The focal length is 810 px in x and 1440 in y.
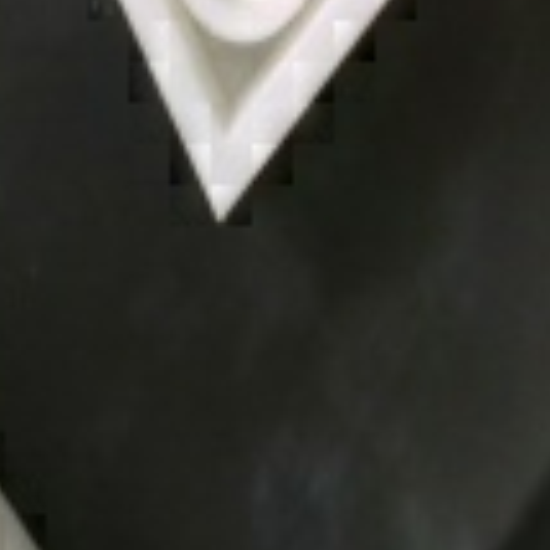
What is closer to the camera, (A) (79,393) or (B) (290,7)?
(B) (290,7)

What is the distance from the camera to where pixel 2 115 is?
0.177 meters

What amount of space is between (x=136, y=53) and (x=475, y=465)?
9.4cm

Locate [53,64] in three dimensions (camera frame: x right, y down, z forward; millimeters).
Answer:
(-48, -26, 176)

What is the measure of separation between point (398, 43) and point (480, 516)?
6.6cm

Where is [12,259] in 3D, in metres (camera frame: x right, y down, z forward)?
(-0.059, -0.002, 0.181)

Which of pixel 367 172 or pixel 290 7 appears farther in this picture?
pixel 367 172

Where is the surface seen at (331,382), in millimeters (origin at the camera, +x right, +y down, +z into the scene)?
(13, 14, 187)

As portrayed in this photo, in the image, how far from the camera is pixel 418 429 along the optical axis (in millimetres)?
189

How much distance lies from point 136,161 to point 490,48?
7.9 centimetres

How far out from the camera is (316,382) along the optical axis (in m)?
0.187

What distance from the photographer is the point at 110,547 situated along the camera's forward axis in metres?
0.191

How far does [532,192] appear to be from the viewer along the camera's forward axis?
0.183m

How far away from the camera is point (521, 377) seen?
18.8 cm

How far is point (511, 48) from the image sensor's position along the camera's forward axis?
0.586 feet

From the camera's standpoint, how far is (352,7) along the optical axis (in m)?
0.147

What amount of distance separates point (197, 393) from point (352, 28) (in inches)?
2.56

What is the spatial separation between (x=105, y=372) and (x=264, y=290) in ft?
0.125

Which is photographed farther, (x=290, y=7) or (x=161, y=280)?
(x=161, y=280)

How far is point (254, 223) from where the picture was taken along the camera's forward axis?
0.596ft

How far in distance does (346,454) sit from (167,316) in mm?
46
